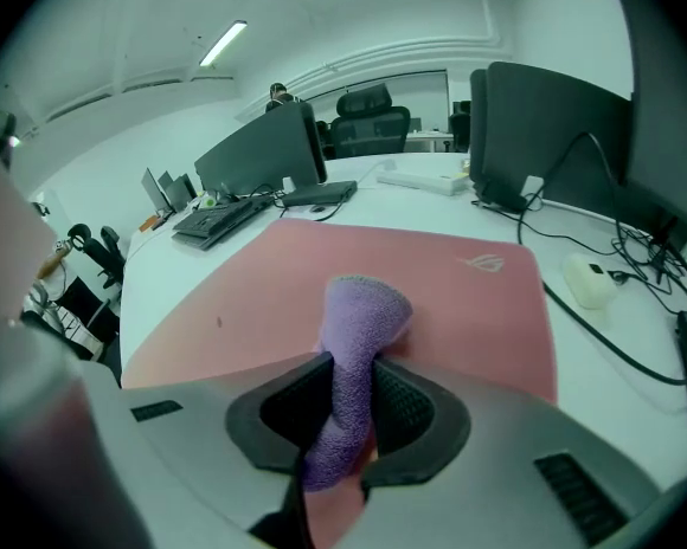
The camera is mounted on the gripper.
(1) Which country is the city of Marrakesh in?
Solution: Morocco
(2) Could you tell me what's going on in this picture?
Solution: A gripper holds a rolled or folded purple cloth over a pinkish-red mat on a white desk, with monitors, cables and office chairs around it.
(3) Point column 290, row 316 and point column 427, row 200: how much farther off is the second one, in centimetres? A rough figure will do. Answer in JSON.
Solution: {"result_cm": 14}
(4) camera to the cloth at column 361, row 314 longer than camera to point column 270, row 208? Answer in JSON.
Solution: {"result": false}
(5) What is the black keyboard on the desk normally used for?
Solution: Typing on a computer
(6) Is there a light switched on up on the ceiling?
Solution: Yes, a long ceiling light is glowing.
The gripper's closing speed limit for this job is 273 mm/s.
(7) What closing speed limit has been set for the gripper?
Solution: 273 mm/s
